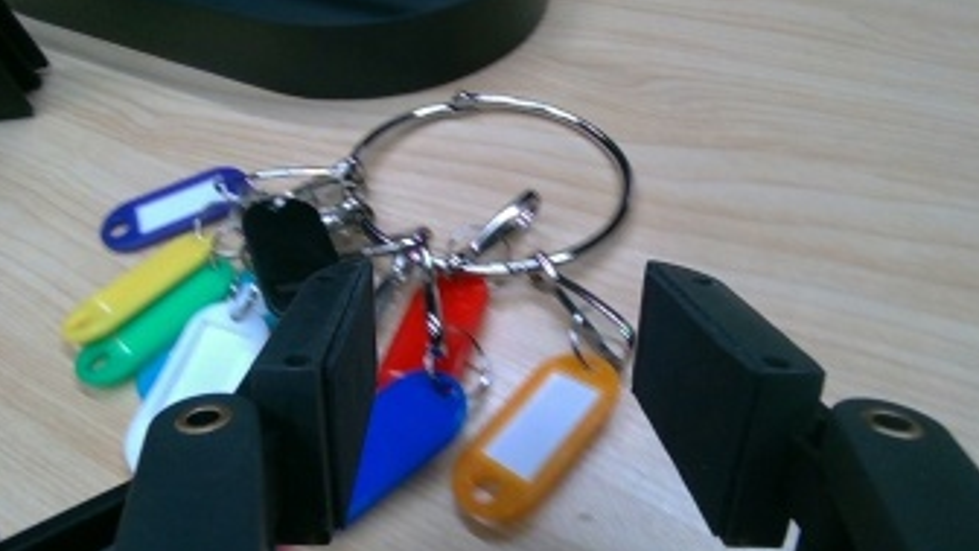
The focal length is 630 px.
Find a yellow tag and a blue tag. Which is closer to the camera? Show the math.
Yellow tag: pixel (112, 307), depth ≈ 16.8 cm
Blue tag: pixel (421, 400), depth ≈ 14.3 cm
Compare the depths: 14.3 < 16.8
Answer: blue tag
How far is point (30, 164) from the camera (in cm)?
21.9
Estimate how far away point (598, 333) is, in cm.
15.7
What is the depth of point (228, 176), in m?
0.201
